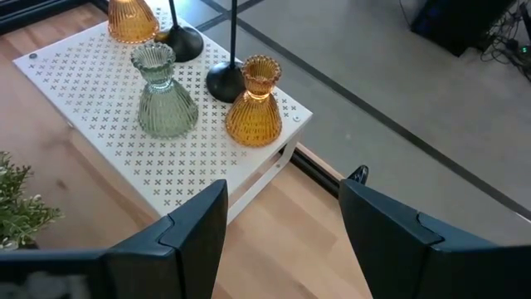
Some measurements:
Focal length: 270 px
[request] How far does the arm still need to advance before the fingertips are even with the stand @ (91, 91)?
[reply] approximately 0.234 meters
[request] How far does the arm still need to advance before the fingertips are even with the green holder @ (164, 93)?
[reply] approximately 0.188 meters
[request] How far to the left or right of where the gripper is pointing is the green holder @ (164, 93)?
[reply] left 0.113 meters
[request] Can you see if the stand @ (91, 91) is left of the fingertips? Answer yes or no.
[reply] yes
